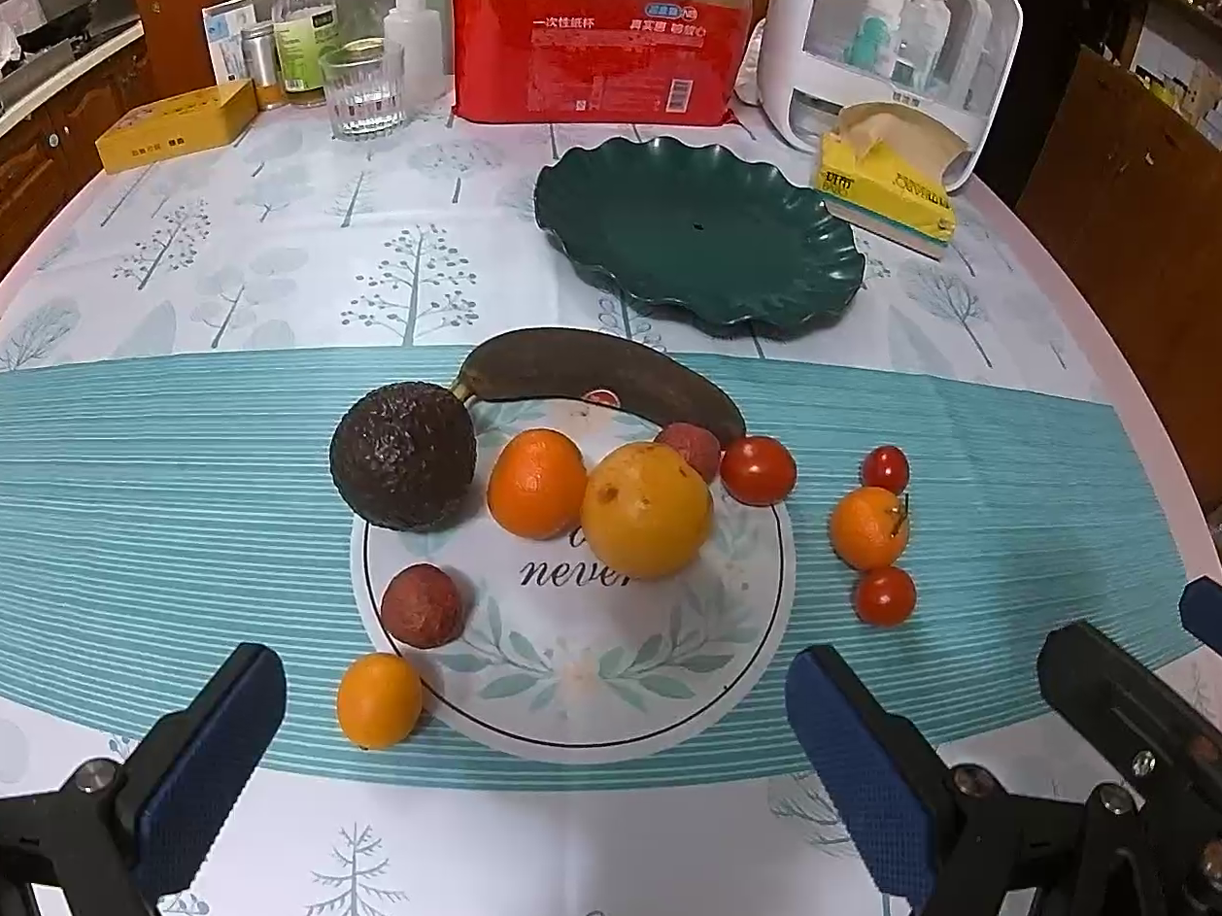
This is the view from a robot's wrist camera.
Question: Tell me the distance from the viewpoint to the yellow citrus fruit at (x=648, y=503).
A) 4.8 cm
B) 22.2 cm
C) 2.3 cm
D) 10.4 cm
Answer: B) 22.2 cm

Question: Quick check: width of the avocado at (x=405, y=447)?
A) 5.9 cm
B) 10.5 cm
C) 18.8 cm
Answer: A) 5.9 cm

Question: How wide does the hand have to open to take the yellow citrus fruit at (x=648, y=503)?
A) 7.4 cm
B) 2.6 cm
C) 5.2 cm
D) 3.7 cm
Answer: C) 5.2 cm

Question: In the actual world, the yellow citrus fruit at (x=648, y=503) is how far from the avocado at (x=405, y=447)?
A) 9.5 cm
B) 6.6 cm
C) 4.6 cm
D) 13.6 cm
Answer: A) 9.5 cm

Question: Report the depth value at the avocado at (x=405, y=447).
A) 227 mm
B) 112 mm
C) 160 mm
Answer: A) 227 mm

